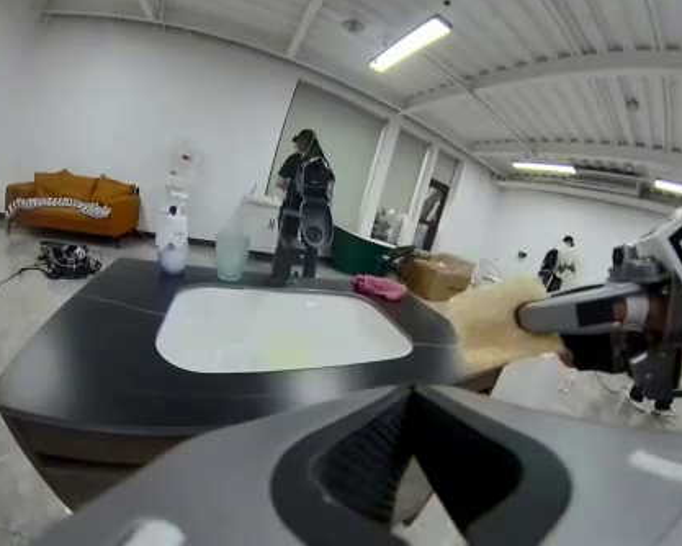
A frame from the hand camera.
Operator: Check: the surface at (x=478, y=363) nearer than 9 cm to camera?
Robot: Nope
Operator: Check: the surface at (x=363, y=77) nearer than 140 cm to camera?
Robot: Nope
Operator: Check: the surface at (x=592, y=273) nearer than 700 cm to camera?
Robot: Yep
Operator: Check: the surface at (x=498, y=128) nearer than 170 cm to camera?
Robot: Nope
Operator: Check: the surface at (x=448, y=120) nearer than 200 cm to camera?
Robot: Nope
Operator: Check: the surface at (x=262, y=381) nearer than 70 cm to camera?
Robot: Yep
